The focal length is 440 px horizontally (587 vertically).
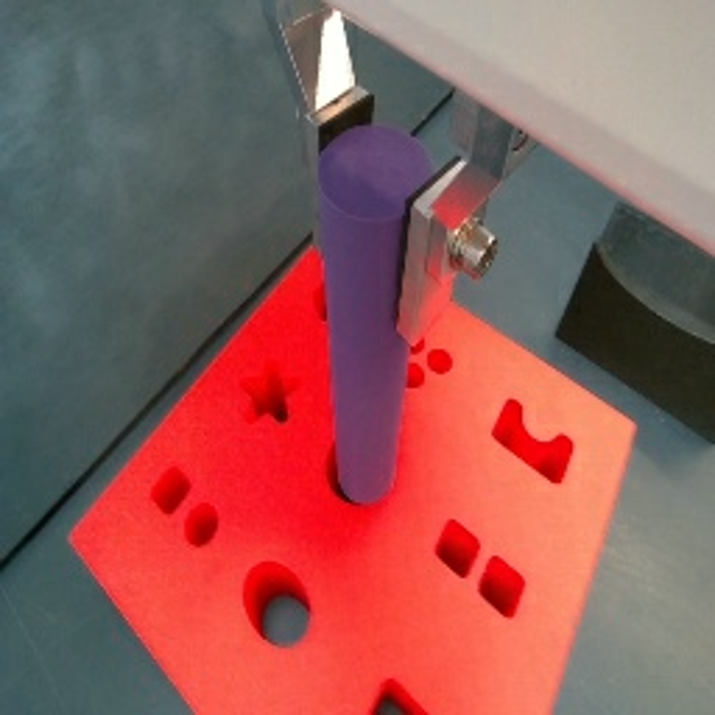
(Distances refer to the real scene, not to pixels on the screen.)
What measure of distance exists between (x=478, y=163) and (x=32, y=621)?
30.9 centimetres

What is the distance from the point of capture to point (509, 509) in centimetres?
23.3

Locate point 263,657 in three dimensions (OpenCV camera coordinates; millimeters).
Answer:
(-40, 105, 204)

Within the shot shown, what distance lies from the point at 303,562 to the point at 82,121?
26.6cm

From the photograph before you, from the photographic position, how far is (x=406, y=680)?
7.81 inches

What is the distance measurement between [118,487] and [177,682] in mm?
89

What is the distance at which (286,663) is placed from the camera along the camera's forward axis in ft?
0.67

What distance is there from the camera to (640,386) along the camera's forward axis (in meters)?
0.32

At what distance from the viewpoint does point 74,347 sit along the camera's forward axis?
0.963ft

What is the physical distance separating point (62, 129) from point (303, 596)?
275 millimetres

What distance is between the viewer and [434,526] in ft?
0.76

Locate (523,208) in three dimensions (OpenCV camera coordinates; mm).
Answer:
(167, -110, 418)

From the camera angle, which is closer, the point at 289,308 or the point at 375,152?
the point at 375,152

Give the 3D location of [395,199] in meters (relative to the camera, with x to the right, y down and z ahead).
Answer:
(0.013, -0.034, 0.122)

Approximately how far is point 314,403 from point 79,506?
171mm

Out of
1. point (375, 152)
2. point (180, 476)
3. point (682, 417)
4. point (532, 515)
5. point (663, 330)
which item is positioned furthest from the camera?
point (682, 417)

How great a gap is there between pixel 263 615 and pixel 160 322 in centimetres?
17.6

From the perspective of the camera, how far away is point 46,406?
0.934ft

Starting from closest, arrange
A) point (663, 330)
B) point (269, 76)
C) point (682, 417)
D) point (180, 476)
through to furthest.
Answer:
point (180, 476) → point (663, 330) → point (682, 417) → point (269, 76)

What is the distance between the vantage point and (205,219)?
34.3 cm

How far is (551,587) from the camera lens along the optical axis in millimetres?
215

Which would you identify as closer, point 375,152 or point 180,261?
point 375,152

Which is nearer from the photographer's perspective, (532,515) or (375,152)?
(375,152)
